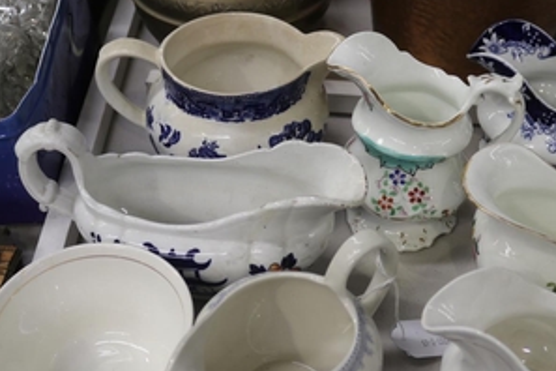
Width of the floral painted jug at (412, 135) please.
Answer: Roughly 12 centimeters.
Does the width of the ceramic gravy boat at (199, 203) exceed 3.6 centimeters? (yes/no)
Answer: Yes
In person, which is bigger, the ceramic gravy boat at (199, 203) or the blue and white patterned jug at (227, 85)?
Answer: It'd be the ceramic gravy boat.
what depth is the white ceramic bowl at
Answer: I'd estimate 74 centimeters.
